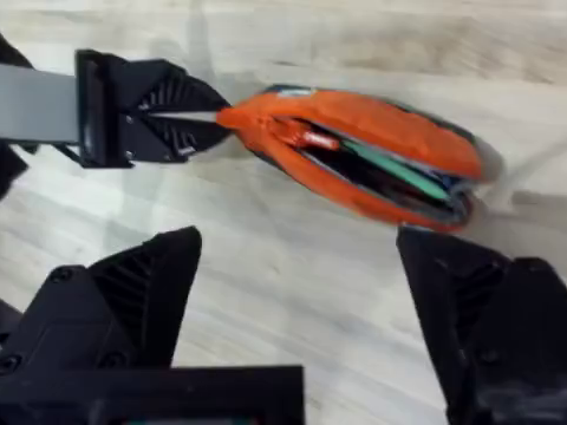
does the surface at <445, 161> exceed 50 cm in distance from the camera no
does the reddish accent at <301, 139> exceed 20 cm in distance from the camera yes
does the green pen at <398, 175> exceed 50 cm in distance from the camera no
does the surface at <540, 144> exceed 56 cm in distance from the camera no
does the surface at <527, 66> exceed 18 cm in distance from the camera yes
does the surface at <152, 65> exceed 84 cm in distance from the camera no
